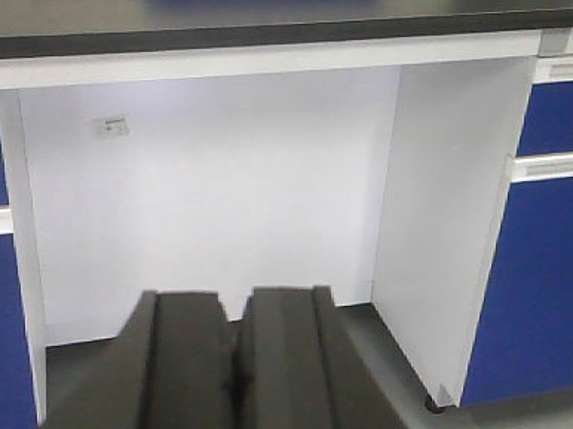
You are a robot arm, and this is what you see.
the point at (340,251) compared to the point at (158,36), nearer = point at (158,36)
the point at (233,239) camera range (centimeters) = 139
point-to-point distance the point at (410,383)–the point at (233,239) (centimeters) = 42
camera range to the point at (410,383) (centimeters) = 140
camera range to the point at (256,88) (centimeters) = 124
camera depth of the point at (404,45) (centimeters) = 86
distance from camera to the point at (351,119) (centimeters) = 133
